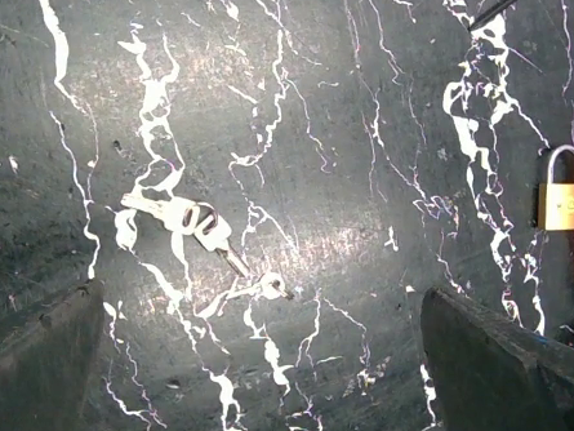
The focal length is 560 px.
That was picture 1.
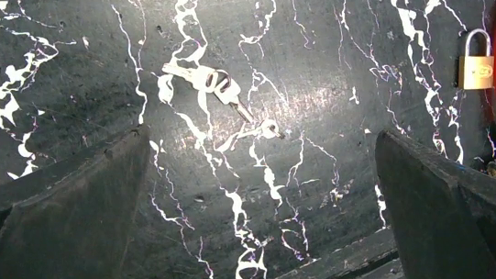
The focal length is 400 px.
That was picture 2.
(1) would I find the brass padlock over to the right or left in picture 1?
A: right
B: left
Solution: A
